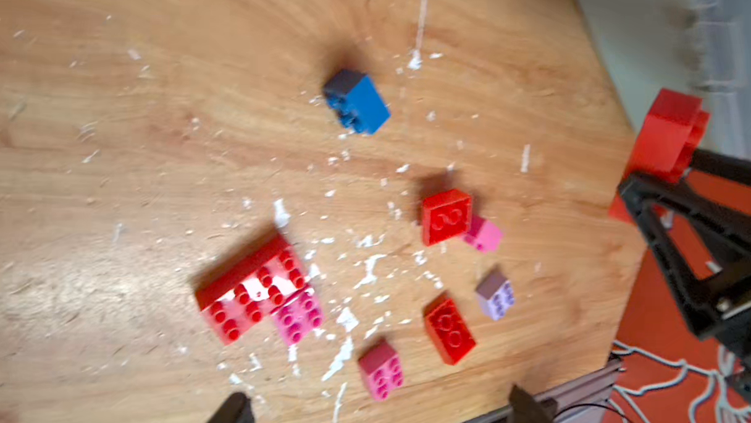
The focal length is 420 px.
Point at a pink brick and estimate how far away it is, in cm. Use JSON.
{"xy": [382, 375], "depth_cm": 34.2}
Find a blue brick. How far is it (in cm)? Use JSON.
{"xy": [349, 91], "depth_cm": 24.8}
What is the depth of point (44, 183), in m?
0.199
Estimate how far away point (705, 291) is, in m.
0.215
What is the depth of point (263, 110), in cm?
25.0
